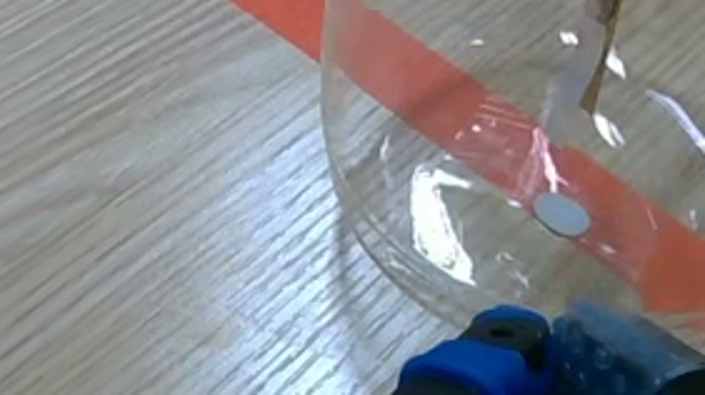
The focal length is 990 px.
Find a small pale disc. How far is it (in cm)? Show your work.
Pixel: (563, 216)
Opposite edges: (540, 192), (582, 234)
Apparent span = √((582 − 540)² + (234 − 192)²) = 59 px
Physical span ≈ 1.4 cm
Depth = focal length × physical span ÷ apparent span = 990 × 1.4 ÷ 59 = 23.5 cm
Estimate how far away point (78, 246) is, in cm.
18.6
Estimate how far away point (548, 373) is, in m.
0.15
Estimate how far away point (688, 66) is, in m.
0.25
